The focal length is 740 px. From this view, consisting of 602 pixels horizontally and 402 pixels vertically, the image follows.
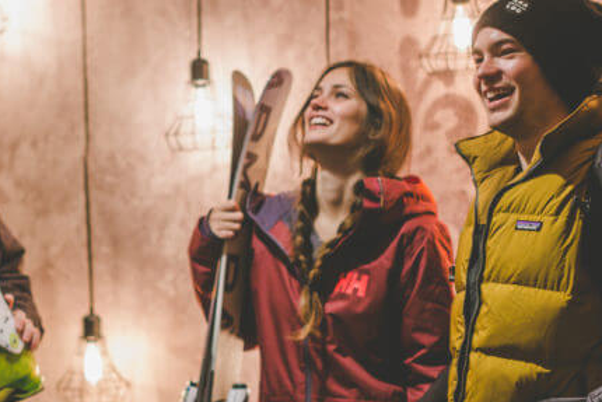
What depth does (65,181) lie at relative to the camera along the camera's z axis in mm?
2737

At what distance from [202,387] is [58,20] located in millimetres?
1602

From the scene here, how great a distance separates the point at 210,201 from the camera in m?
2.67

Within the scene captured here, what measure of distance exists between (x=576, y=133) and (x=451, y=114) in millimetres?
1286

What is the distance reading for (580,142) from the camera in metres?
1.26

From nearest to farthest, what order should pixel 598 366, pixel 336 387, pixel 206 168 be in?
1. pixel 598 366
2. pixel 336 387
3. pixel 206 168

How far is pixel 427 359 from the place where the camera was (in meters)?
1.69

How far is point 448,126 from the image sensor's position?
2529 mm

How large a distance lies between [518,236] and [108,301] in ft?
5.90

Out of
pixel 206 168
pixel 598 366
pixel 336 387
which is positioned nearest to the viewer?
pixel 598 366

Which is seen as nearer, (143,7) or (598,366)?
(598,366)

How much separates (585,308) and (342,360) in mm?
655

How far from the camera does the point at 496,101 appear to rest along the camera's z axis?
1359mm

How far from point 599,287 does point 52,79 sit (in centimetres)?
216

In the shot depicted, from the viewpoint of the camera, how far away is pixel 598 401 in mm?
1145

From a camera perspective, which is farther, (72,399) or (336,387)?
(72,399)

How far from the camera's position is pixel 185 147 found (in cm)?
267

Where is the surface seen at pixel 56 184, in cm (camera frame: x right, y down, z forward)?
(-92, -6, 274)

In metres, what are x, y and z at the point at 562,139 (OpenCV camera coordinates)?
(0.41, -0.10, 1.25)

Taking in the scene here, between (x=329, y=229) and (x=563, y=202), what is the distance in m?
0.74

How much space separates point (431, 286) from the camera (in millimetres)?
1726

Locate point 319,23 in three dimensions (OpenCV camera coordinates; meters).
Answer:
(0.06, -0.60, 2.61)

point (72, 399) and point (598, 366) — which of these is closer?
point (598, 366)
